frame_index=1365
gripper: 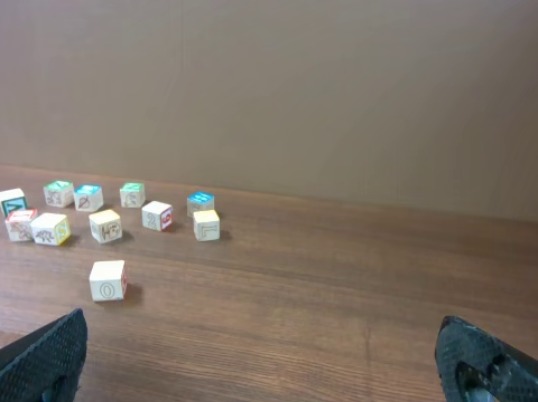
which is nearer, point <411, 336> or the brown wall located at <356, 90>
point <411, 336>

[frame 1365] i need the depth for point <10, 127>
0.657 meters

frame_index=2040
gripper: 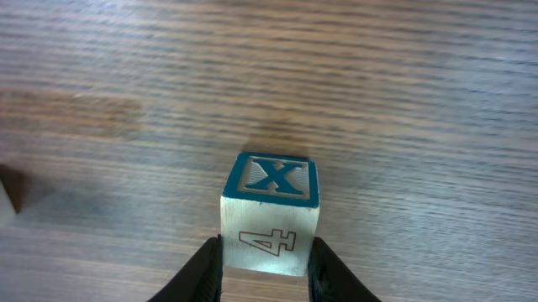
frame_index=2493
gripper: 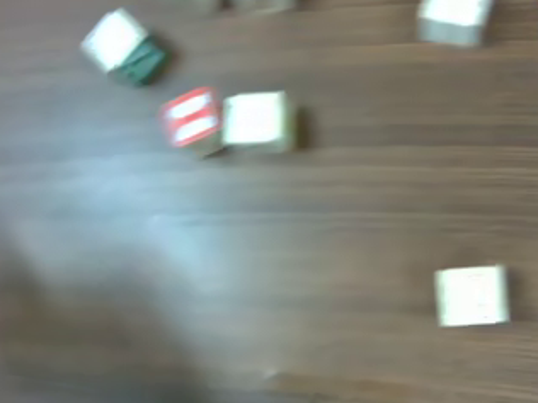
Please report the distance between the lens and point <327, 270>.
0.336 meters

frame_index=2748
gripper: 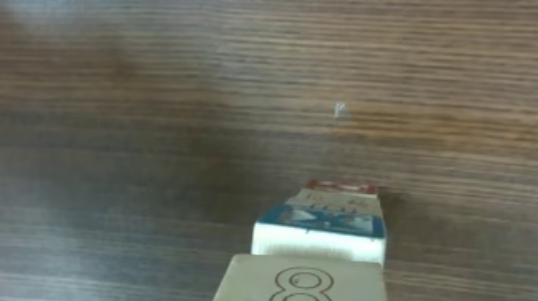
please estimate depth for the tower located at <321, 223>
0.125 meters

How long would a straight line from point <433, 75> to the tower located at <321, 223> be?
0.122 meters

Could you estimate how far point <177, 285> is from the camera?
0.251 meters

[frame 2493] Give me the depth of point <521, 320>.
0.297 meters

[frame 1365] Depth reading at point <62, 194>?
0.539 meters

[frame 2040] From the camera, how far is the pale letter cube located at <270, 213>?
0.082 meters

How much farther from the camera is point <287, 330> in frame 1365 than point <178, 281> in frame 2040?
0.286 meters

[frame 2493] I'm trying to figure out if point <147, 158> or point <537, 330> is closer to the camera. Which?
point <537, 330>

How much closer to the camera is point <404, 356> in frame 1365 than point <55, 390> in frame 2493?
0.051 meters

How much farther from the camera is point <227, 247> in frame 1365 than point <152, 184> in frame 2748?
0.225 meters

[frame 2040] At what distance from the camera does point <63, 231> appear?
0.133 meters

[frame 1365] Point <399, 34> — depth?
0.517 meters

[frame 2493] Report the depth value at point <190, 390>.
0.351 meters

